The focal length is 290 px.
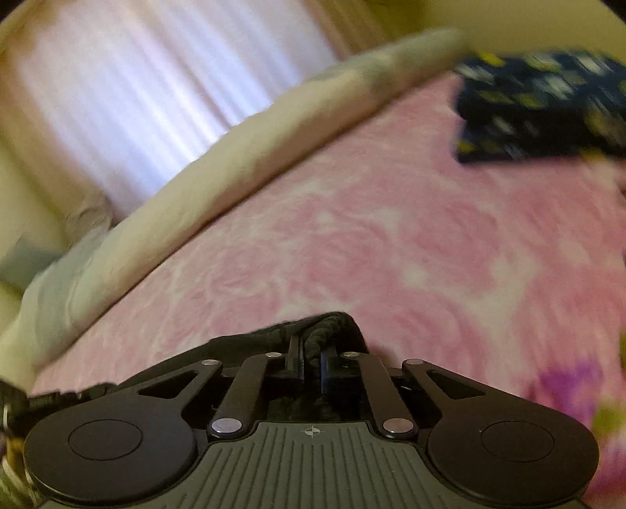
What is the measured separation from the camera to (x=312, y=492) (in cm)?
4.0

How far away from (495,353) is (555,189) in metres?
0.17

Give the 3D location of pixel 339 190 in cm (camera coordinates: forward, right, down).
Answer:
(41.0, 3.7, -11.6)

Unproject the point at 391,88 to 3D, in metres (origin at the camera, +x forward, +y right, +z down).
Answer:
(0.561, 0.177, -0.417)

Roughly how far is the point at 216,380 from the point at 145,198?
6.693ft

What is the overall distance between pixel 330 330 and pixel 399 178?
26.7 cm

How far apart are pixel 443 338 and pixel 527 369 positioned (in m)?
0.06

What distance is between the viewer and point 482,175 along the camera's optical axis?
0.26 meters

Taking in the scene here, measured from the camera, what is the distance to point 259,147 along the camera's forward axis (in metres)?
0.59

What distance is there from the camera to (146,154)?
5.078 feet

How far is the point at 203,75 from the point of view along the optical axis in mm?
1346

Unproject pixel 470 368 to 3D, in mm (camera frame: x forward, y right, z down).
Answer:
(150, 93, 58)

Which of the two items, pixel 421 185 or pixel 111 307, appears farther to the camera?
pixel 111 307

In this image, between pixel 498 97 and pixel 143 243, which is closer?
pixel 498 97

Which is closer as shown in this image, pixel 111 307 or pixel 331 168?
pixel 331 168

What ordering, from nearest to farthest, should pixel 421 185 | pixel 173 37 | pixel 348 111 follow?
pixel 421 185 < pixel 348 111 < pixel 173 37

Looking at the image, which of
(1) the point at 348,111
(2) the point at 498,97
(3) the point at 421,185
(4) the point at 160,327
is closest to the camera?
(2) the point at 498,97

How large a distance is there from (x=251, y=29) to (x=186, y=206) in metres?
1.35

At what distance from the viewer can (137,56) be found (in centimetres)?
115.2

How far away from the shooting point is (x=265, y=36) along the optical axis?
125.9cm

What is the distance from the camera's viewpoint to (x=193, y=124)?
152.0 centimetres

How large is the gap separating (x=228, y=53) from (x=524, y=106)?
169.4 cm

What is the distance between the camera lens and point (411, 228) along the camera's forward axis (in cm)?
26.8
